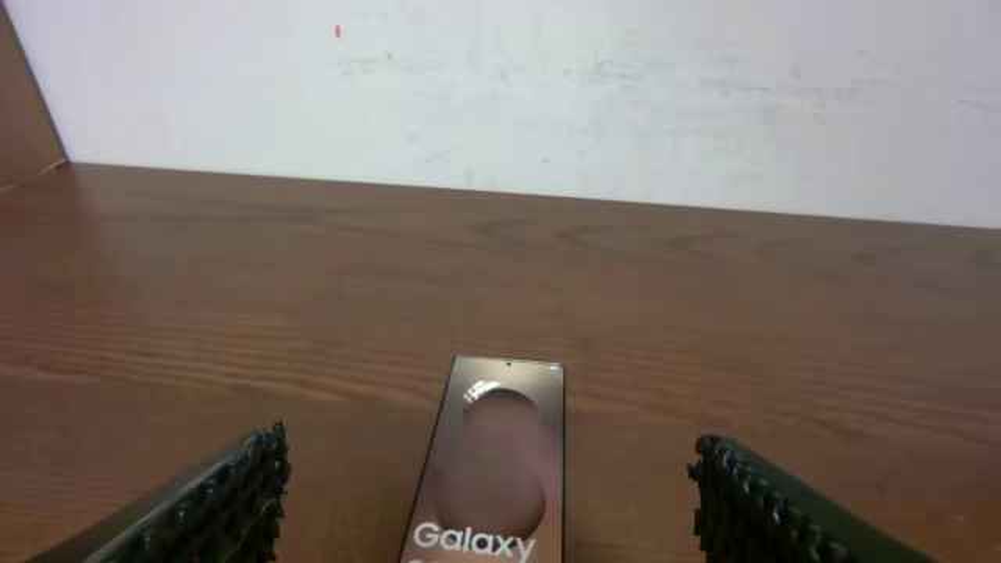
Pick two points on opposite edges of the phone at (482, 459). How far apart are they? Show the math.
Physical size ≈ 7.6 cm
Edge pixels: (425, 458), (563, 462)
Apparent size = √((563 − 425)² + (462 − 458)²) = 138 px
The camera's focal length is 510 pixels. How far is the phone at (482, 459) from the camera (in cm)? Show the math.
Distance = focal length × physical size / apparent size = 510 × 7.6 / 138 = 28.1 cm
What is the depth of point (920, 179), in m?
0.600
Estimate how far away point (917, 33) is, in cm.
51.7
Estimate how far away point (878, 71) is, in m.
0.537
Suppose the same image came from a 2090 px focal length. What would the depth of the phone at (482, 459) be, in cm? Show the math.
Distance = focal length × physical size / apparent size = 2090 × 7.6 / 138 = 115.1 cm
